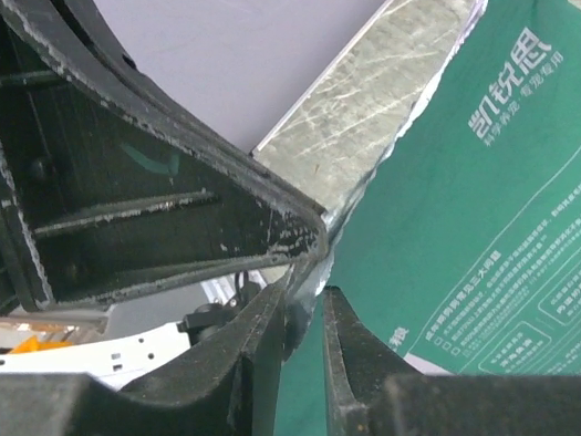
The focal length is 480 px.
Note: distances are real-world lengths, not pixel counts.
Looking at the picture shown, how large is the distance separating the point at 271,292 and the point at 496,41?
111 millimetres

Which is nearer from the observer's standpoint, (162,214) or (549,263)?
(162,214)

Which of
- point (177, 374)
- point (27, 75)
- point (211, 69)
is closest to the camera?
point (177, 374)

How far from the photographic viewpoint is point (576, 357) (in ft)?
0.73

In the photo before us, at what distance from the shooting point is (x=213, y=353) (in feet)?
0.29

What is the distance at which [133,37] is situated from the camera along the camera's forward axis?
0.55 m

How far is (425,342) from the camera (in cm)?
20.0

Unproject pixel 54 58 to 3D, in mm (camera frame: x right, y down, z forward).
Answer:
(-56, -38, 118)

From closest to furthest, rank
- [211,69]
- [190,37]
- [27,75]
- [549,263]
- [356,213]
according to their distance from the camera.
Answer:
[27,75] < [356,213] < [549,263] < [190,37] < [211,69]

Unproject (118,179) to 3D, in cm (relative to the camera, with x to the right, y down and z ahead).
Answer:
(-4.8, -1.1, 13.9)

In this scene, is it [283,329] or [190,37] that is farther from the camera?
[190,37]

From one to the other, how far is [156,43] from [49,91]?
470 millimetres

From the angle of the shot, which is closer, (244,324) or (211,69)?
(244,324)

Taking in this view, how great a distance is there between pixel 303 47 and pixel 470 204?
524 millimetres

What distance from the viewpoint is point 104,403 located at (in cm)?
3.6

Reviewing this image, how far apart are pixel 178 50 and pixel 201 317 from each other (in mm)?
315

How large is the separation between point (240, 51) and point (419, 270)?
503 mm

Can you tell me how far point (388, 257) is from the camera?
6.89 inches

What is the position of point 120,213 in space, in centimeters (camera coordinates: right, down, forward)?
(-4.8, -0.1, 13.9)

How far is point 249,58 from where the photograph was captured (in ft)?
2.07

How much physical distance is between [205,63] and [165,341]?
13.51 inches

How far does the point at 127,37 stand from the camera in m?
0.54

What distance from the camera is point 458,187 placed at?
17.7cm
